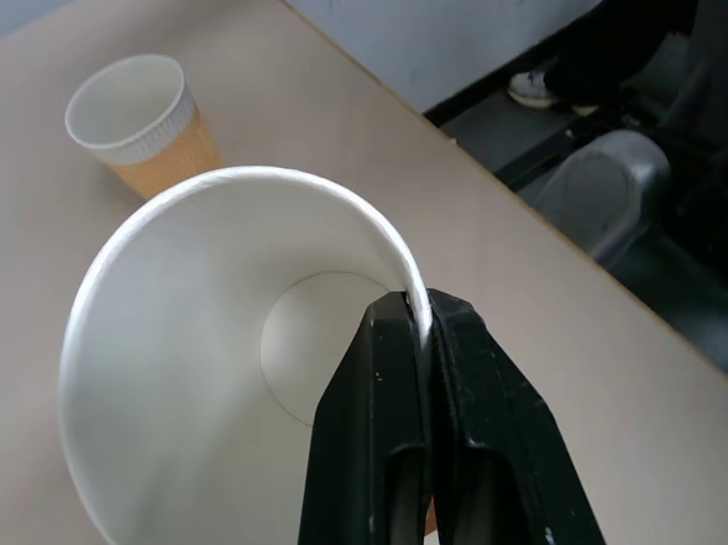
The distance between the lens and the point at [330, 318] is 5.9 in.
Checking the point at [385, 246] against the point at [209, 310], the farther from the camera turns out to be the point at [209, 310].
Of the pair the point at [155, 131] and the point at [503, 71], the one farther out is the point at [503, 71].
The distance between the camera and the point at [700, 194] comes out to 15.3 in.
Relative to the camera, the point at [420, 389] sits at a depth of 2.6 in.
